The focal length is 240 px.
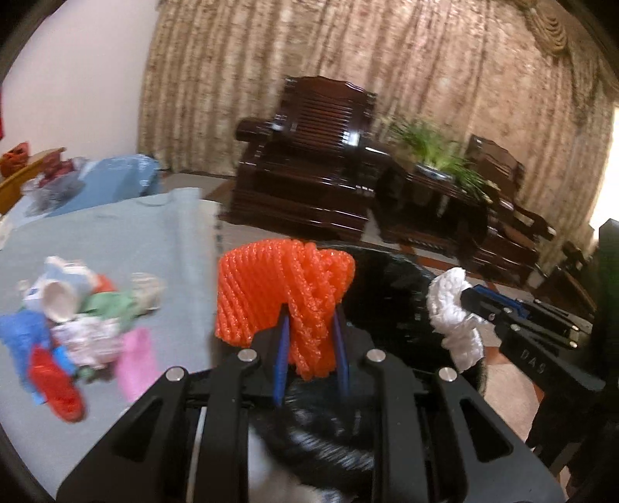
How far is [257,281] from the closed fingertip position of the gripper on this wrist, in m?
0.037

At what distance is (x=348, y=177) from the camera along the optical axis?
4.578 ft

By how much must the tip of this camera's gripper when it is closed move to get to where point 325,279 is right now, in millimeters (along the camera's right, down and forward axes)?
(8, -21, -8)

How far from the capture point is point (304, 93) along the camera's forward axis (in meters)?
1.495

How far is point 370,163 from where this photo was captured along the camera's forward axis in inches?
44.45

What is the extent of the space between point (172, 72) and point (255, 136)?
1521 mm

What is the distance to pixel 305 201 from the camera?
1266 millimetres

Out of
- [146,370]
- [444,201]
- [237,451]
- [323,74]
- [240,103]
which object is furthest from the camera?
[444,201]

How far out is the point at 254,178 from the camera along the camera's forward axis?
48.46 inches

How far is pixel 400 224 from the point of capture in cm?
153.8

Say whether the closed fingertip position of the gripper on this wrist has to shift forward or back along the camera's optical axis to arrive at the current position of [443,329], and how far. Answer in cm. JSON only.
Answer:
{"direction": "forward", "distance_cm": 4.4}

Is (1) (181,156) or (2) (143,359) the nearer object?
(2) (143,359)

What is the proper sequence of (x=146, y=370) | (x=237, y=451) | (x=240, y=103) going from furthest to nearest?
(x=240, y=103), (x=146, y=370), (x=237, y=451)

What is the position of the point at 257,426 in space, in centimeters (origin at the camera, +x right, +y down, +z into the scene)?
(-4.3, 13.7, 14.9)

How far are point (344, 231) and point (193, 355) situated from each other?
1.188 metres

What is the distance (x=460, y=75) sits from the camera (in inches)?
50.51

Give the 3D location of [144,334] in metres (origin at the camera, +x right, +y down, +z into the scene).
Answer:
(-0.176, 0.085, 0.195)

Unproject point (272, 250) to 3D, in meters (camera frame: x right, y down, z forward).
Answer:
(-0.022, -0.002, 0.137)

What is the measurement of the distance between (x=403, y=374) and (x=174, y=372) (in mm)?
77

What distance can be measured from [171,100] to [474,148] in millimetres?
2799

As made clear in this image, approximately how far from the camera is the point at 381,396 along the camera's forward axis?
0.197ft

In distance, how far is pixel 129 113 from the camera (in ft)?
4.952

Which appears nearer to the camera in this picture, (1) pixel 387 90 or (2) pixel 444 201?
(1) pixel 387 90

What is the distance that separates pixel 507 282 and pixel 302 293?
85.56 inches

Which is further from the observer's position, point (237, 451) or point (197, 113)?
point (197, 113)

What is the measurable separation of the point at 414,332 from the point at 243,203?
1.187 m

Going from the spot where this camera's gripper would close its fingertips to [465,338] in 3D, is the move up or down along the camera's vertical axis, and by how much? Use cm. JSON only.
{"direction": "down", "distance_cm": 3.8}
